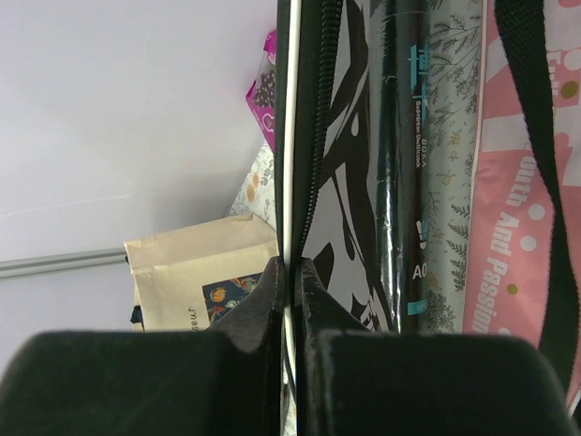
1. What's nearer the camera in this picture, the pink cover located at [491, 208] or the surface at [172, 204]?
the pink cover located at [491, 208]
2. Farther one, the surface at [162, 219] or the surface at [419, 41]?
the surface at [162, 219]
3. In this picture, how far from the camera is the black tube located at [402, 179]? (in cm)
36cm
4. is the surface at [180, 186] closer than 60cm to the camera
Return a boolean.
false
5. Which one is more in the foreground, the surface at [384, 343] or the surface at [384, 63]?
the surface at [384, 343]
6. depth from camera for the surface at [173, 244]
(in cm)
66cm
